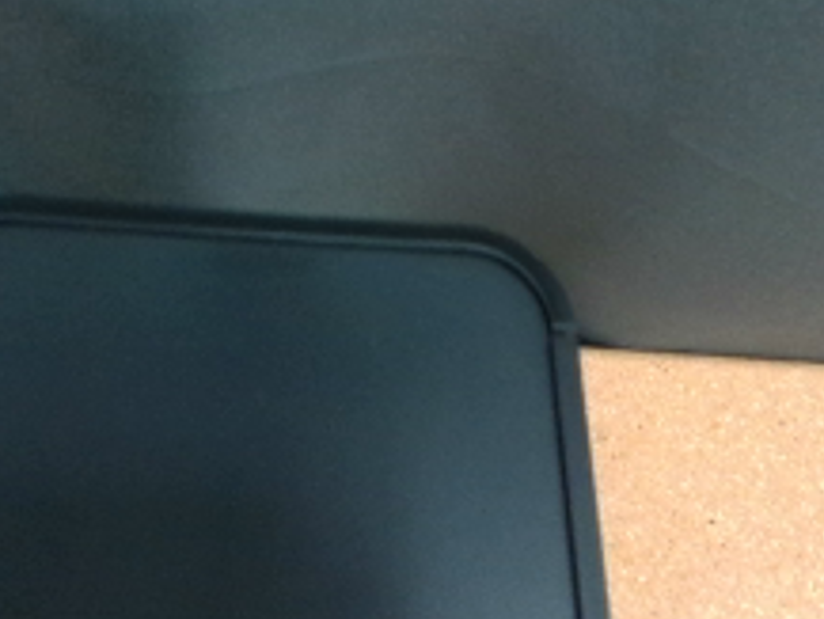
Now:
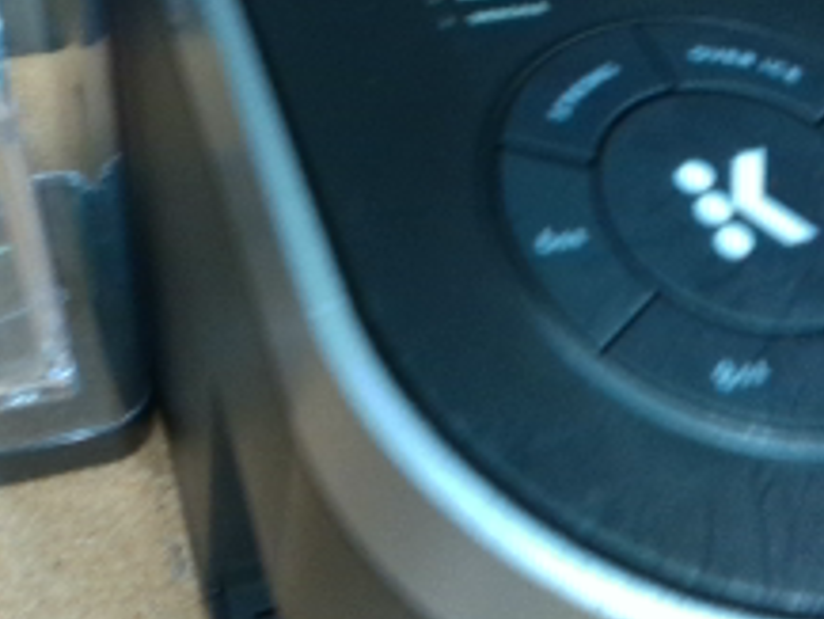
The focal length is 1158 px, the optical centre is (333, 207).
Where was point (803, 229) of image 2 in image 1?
out of view
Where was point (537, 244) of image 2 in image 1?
out of view
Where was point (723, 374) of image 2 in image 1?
out of view
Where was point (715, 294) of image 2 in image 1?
out of view
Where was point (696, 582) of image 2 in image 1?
out of view
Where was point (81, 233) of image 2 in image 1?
out of view
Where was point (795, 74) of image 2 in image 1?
out of view
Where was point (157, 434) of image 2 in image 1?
out of view
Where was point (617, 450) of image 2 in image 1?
out of view
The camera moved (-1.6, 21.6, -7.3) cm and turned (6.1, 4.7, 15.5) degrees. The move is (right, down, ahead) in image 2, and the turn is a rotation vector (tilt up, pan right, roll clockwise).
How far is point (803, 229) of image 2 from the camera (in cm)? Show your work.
In image 1: out of view, so can't triangulate
Depth ≈ 15.2 cm
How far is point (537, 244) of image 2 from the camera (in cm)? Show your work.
In image 1: out of view, so can't triangulate
Depth ≈ 14.7 cm
